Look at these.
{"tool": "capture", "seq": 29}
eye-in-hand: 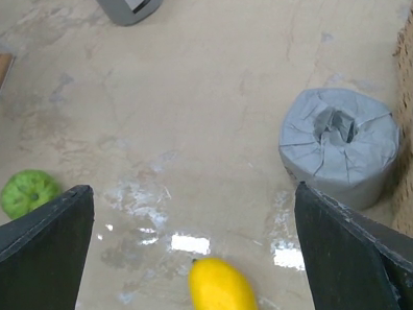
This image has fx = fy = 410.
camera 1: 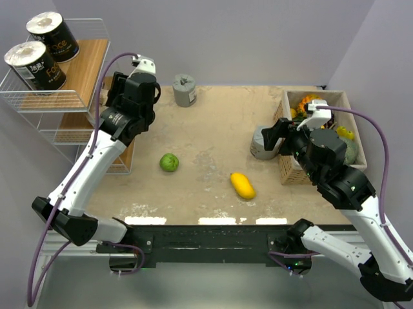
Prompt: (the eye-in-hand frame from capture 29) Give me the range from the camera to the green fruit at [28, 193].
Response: 527 mm

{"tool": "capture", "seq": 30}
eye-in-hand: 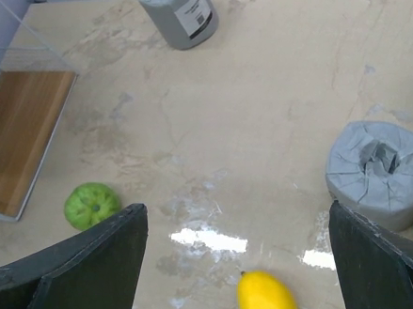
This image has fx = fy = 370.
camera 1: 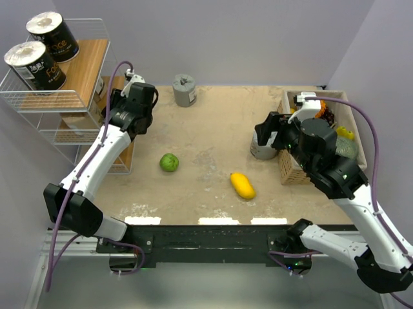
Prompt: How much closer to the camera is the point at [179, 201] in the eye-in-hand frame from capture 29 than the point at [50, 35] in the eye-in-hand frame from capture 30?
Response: 300 mm

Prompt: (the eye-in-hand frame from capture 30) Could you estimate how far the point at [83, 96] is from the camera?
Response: 721 mm

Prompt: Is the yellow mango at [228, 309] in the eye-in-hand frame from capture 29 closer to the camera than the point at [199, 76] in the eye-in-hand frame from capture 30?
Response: yes

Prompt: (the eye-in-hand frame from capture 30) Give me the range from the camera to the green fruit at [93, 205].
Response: 536 mm

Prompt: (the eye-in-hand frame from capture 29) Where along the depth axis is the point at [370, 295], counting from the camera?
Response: 86 mm

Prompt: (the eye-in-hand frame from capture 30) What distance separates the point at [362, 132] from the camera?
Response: 380 mm

